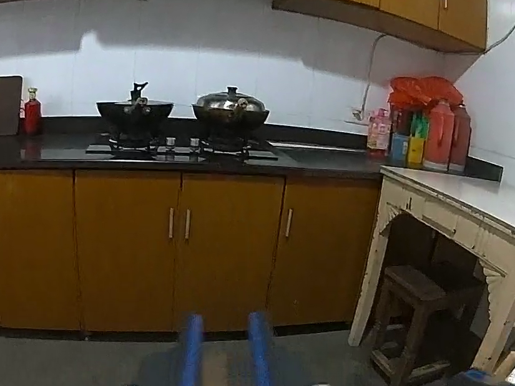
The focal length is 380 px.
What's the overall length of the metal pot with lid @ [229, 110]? Maybe 261 mm.
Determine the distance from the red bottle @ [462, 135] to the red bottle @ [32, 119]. Straight line: 2161 mm.
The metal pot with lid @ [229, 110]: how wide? It measures about 181 mm.
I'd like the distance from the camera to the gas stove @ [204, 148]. Maybe 1474 mm.
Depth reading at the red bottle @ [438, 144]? The depth is 1669 mm.
